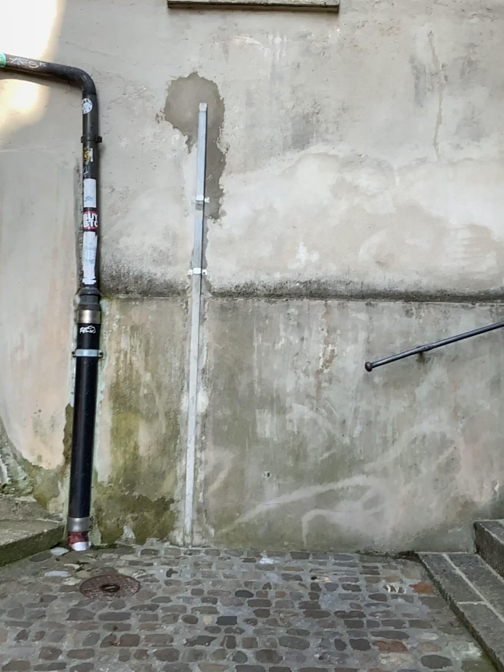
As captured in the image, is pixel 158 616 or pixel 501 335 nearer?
pixel 158 616

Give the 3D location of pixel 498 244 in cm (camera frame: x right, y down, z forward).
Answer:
(131, -49, 367)

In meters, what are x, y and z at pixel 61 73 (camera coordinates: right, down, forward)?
(-1.02, -1.41, 3.69)

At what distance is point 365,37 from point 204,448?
2351 millimetres

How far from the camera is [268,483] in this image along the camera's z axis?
3556 mm

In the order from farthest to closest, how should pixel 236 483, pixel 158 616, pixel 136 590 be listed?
pixel 236 483 → pixel 136 590 → pixel 158 616

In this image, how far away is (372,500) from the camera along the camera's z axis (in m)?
3.55

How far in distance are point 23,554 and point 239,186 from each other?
213 centimetres

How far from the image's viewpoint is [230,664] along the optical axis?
243 cm

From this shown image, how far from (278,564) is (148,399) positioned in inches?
41.1

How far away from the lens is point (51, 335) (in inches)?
143

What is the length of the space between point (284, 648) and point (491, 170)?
8.60ft

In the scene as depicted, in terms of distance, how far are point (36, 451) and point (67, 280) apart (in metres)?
0.91

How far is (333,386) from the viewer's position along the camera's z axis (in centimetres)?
359

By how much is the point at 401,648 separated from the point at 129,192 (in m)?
2.54

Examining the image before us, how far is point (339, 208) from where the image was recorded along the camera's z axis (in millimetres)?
3685

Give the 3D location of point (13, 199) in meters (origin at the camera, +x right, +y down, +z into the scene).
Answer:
(-1.30, -0.74, 3.74)

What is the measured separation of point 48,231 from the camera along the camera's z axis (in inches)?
145

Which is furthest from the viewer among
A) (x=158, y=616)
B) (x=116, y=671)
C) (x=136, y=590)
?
(x=136, y=590)

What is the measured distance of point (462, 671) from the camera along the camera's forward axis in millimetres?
2435

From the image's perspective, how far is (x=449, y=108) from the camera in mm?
3710
